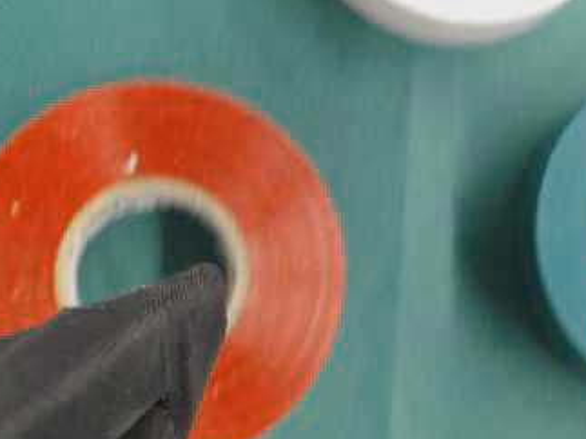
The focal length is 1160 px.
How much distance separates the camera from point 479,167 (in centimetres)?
25.6

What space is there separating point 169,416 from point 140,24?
0.409 feet

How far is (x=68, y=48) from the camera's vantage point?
0.248 meters

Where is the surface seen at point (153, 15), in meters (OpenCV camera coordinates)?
(-0.030, -0.044, 0.251)

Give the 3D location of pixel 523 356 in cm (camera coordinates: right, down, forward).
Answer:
(5.1, 3.0, 25.2)

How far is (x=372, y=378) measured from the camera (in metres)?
0.247

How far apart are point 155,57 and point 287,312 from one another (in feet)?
0.209

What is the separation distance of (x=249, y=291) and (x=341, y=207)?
3.4cm

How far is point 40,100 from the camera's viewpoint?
246 millimetres

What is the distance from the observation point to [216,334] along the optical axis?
166 millimetres

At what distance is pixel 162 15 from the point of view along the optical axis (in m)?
0.251

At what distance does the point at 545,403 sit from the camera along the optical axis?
0.251 meters

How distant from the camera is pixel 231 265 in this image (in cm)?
23.0

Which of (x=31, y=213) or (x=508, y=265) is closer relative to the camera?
(x=31, y=213)

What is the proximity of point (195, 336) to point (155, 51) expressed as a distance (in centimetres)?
11.0

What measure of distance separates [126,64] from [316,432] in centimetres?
8.8

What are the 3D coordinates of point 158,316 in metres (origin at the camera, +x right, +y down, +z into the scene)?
(-0.016, 0.011, 0.138)

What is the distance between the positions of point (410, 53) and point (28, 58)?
0.269 feet

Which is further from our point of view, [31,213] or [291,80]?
[291,80]

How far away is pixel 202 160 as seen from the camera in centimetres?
23.1

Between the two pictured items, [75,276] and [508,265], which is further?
[508,265]
